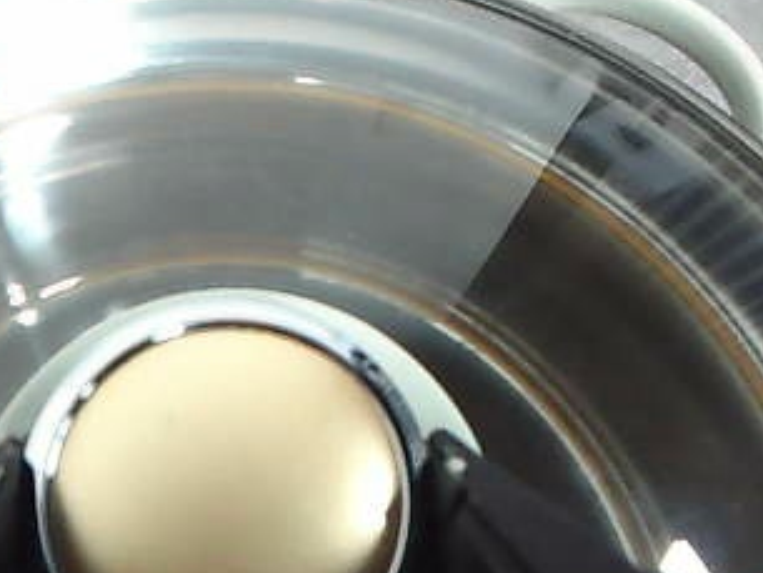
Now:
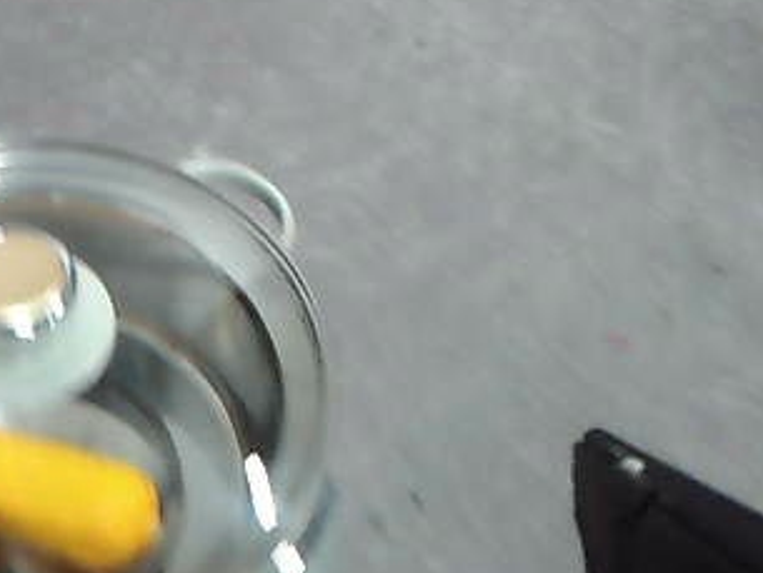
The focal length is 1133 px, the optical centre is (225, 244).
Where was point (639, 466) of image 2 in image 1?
on the gripper
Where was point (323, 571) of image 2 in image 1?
out of view
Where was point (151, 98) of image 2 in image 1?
out of view
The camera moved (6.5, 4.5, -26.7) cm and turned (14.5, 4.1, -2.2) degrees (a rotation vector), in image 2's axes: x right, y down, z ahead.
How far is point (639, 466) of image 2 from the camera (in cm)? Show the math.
In image 1: it moves with the camera, so can't triangulate
Estimated depth ≈ 11.8 cm
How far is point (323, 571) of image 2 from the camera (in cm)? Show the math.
In image 1: out of view, so can't triangulate
Estimated depth ≈ 52.8 cm
